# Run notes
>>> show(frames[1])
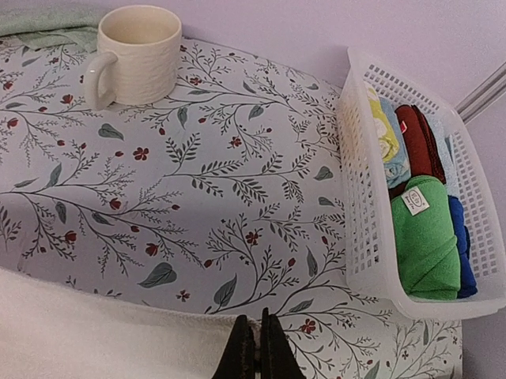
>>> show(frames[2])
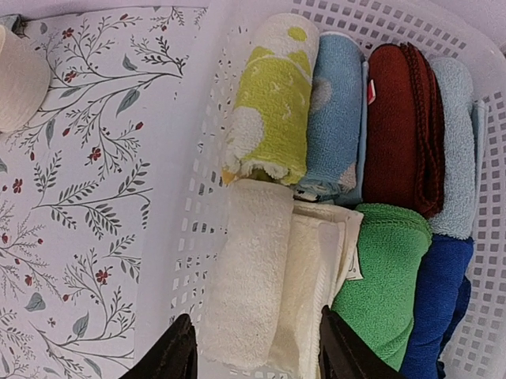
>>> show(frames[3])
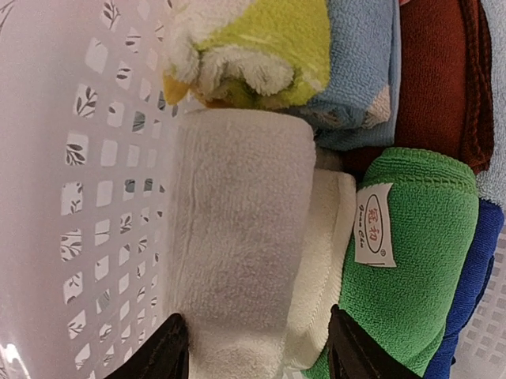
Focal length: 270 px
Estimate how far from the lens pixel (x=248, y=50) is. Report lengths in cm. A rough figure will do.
approx. 6 cm
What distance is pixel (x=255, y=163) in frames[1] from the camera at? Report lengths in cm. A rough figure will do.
approx. 30 cm
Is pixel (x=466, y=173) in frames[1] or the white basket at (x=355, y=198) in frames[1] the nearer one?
the white basket at (x=355, y=198) in frames[1]
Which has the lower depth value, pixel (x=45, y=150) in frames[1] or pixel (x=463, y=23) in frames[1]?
pixel (x=45, y=150) in frames[1]
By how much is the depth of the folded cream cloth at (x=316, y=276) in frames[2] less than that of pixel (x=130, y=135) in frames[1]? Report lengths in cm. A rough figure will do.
11 cm
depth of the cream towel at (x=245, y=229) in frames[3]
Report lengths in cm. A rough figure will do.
approx. 8 cm
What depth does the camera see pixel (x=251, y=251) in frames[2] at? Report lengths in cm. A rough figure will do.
approx. 16 cm
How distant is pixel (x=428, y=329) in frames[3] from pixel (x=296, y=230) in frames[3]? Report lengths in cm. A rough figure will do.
approx. 8 cm
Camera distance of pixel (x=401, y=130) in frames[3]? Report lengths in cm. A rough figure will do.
approx. 11 cm
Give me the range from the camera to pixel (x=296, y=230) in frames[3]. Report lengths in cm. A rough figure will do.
approx. 8 cm
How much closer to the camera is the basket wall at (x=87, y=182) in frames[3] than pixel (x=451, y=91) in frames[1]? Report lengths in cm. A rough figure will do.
35 cm
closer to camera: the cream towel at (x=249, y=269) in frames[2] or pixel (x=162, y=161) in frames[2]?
pixel (x=162, y=161) in frames[2]
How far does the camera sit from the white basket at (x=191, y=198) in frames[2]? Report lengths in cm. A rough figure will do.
approx. 13 cm
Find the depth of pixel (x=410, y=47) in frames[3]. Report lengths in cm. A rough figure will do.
approx. 10 cm
